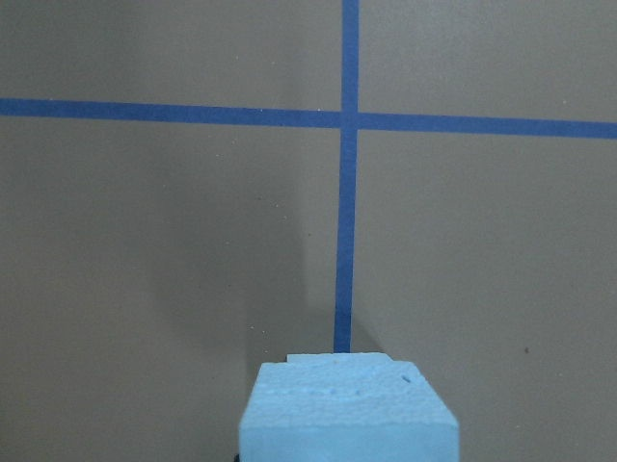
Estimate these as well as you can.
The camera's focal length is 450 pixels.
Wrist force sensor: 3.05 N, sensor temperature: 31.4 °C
Prompt: Can you estimate how far the point seen at <347, 414> is from pixel <100, 232> in centimetres? A rough figure will do. Tell me briefly.
Response: Straight line: 19 cm.

Prompt: Find the distance between the point seen at <347, 414> and the camera. Answer in centimetres. A rough figure will do. Tell me briefly.
Response: 13 cm or so.

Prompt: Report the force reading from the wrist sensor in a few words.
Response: 3.05 N

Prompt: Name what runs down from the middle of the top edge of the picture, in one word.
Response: Line

Prompt: Tell me how far into the scene pixel <415, 259> sits, measured from the camera. Answer in centimetres. A rough figure will do. Tell me briefly.
Response: Maybe 27 cm.

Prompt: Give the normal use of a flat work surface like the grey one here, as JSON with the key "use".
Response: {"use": "supporting objects"}

Prompt: What is the distance between the camera and pixel <567, 238> in centimetres? A rough figure will do. Tell me briefly.
Response: 27 cm from the camera.

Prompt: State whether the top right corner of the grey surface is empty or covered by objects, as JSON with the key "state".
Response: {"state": "empty"}

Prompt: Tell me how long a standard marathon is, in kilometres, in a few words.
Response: About 42.2 kilometres

